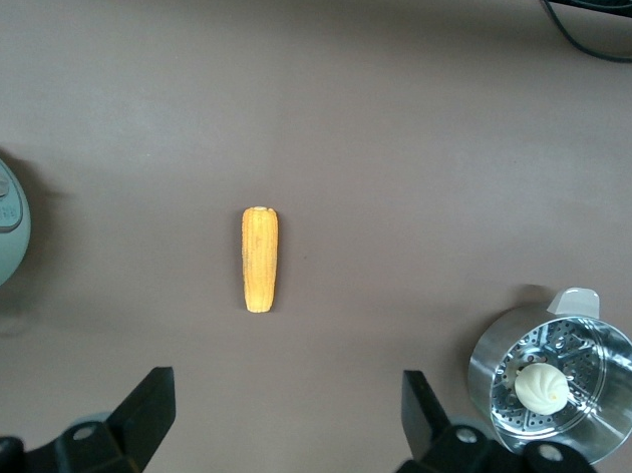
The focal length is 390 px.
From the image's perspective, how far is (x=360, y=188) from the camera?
59.4cm

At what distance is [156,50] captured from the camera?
55.9 centimetres

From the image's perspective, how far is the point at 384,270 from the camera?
0.610 meters

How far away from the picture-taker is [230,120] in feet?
1.883

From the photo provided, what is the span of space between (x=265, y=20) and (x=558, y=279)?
607 millimetres

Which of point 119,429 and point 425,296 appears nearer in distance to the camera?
point 119,429

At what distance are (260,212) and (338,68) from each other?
0.244 m

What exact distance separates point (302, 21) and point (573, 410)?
2.492 ft

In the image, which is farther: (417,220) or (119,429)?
(417,220)

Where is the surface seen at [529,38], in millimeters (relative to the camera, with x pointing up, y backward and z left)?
(300, -581, -322)

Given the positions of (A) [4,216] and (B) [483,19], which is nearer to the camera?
(A) [4,216]

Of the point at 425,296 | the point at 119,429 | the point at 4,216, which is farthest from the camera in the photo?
the point at 425,296

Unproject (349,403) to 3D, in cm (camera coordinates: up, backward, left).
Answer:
(-27.3, -63.1, -5.5)

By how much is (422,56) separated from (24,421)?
836 millimetres

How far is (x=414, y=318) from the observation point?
620mm

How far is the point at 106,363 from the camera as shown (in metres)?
0.605

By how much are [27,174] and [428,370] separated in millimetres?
688

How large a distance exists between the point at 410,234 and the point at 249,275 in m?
0.255

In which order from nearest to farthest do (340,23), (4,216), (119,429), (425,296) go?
(119,429)
(4,216)
(340,23)
(425,296)

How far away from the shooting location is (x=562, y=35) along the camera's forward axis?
583 mm

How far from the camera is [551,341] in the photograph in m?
0.632

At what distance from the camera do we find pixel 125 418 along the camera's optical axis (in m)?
0.114

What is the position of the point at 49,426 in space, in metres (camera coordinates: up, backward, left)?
(-0.302, -0.611, 0.423)
